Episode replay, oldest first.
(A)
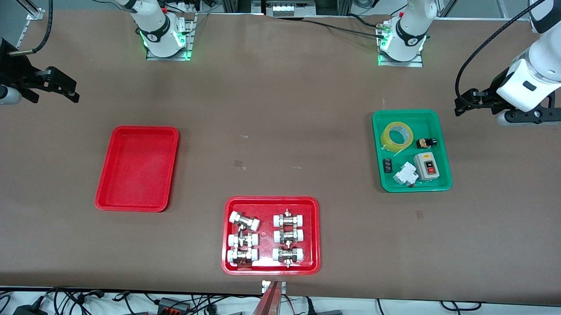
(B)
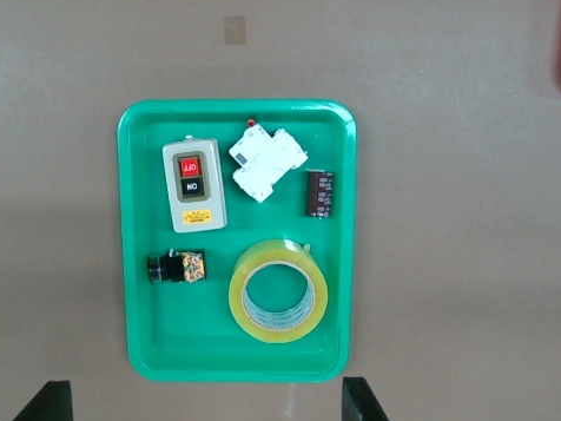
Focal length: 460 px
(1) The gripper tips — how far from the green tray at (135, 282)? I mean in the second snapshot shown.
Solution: About 15.1 inches.
